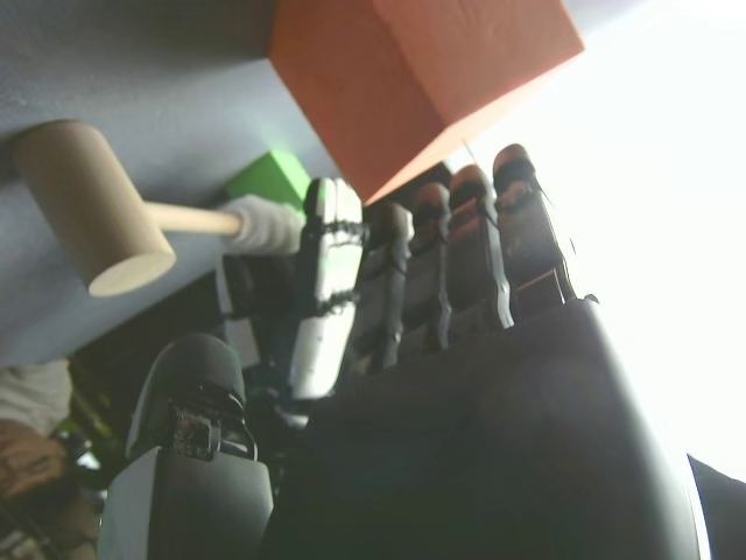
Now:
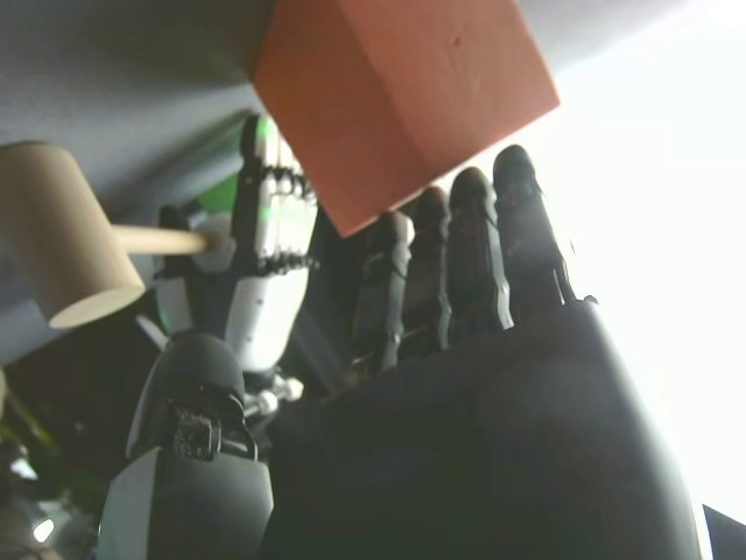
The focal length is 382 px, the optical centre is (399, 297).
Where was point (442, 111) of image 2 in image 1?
[454, 58]
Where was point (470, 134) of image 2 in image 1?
[485, 82]
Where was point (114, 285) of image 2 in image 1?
[146, 250]
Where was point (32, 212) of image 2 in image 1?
[66, 185]
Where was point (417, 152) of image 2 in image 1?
[430, 102]
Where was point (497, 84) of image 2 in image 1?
[512, 28]
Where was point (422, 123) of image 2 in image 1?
[434, 71]
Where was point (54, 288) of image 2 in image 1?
[89, 255]
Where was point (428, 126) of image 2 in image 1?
[440, 75]
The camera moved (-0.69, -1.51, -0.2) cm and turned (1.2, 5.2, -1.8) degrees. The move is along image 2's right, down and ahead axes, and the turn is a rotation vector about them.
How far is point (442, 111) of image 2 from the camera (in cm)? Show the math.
Match in image 1: (454, 58)
Lens distortion: small
With the camera's turn undone = (454, 58) rotated by (-1.2, -5.2, 1.8) degrees = (426, 72)
Shift in y = 72 − 111 = -39 px
Pixels from centre = 72 − 297 = -225 px
Depth = (focal length × move down − pixels from centre × move ahead) / shift = (382 × (-1.51) − (-225) × (-0.2)) / (-39) = (-576.82 − 45) / (-39) = -621.82 / (-39) = 15.9 cm
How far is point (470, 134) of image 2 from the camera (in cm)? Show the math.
Match in image 1: (485, 82)
Lens distortion: small
With the camera's turn undone = (485, 82) rotated by (-1.2, -5.2, 1.8) degrees = (455, 98)
Shift in y = 98 − 134 = -36 px
Pixels from centre = 98 − 297 = -199 px
Depth = (focal length × move down − pixels from centre × move ahead) / shift = (382 × (-1.51) − (-199) × (-0.2)) / (-36) = (-576.82 − 39.8) / (-36) = -616.62 / (-36) = 17.1 cm
